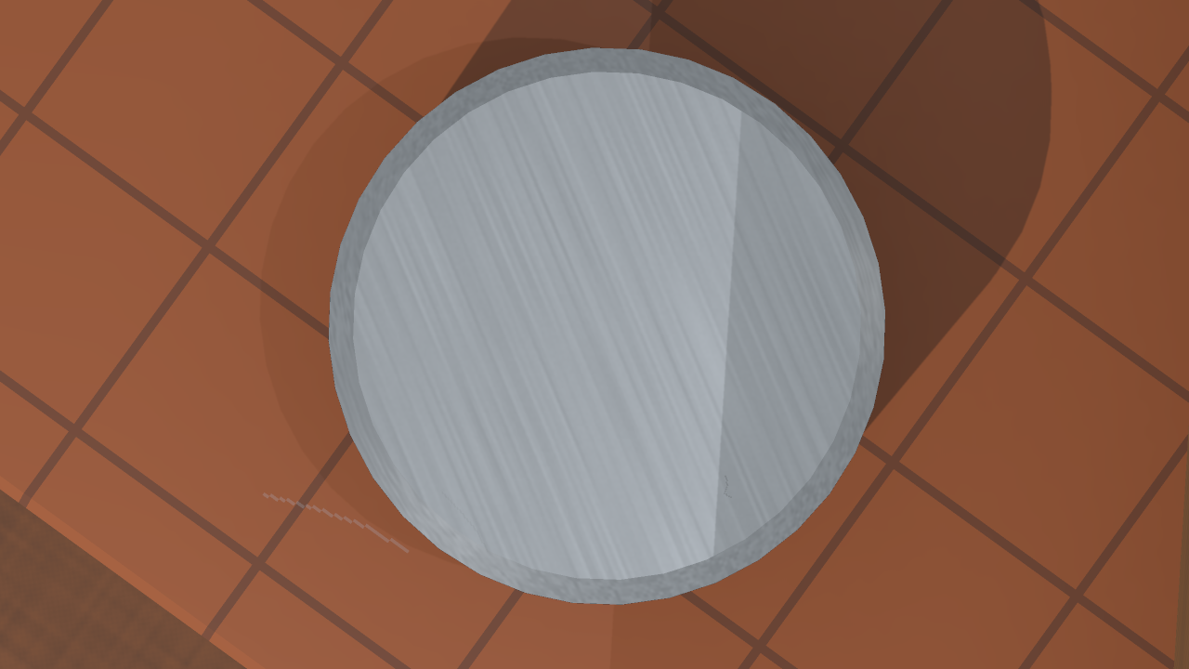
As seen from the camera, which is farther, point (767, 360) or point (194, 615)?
point (194, 615)

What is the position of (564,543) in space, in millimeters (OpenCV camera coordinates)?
(-5, 32, 540)

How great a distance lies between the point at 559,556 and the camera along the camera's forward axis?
540mm

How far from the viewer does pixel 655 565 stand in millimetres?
540

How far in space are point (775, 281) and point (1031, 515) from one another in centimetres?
6.7

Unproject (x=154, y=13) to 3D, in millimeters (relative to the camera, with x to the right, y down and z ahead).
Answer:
(-71, -52, 576)

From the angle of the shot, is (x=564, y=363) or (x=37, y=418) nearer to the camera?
(x=564, y=363)

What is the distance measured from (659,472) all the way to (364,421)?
4.5 cm

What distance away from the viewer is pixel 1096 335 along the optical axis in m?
0.575

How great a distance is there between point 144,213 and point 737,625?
0.116 meters

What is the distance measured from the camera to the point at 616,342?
0.540m

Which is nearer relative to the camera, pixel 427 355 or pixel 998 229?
pixel 427 355

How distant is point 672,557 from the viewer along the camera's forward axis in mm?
540

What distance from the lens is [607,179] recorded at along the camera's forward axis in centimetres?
54.1

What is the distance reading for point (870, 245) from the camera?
544mm

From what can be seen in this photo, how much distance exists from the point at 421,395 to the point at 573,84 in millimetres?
52

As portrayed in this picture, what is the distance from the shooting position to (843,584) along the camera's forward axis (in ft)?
1.886
